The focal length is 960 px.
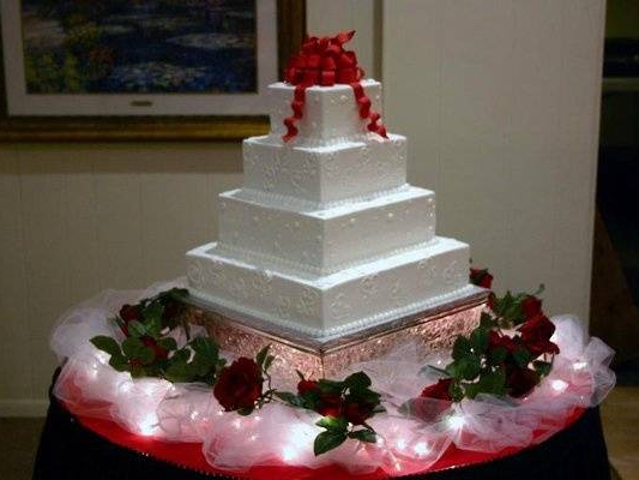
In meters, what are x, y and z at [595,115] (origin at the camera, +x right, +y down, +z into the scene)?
(1.09, -0.49, 3.81)

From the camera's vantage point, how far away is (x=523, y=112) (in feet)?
12.5

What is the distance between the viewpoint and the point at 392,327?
232 cm

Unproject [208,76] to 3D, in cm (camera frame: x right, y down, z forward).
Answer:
(-44, -65, 382)

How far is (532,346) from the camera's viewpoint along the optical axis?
88.9 inches

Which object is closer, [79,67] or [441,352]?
[441,352]

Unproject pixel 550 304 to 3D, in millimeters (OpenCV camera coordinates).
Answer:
(956, 265, 3973)

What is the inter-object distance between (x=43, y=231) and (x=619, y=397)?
8.50ft

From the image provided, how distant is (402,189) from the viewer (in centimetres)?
250

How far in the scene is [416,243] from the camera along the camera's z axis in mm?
2509

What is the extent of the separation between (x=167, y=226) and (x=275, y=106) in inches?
66.1

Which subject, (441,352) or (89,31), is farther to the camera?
(89,31)

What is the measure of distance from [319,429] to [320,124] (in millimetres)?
752

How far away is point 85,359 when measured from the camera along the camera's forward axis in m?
2.36

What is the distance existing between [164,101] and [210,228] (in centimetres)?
56

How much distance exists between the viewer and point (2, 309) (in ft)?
13.4

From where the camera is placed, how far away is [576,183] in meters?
3.85

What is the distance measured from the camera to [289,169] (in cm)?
236

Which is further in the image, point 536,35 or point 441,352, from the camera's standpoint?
point 536,35

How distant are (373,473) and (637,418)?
8.16 feet

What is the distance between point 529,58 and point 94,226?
1891 mm
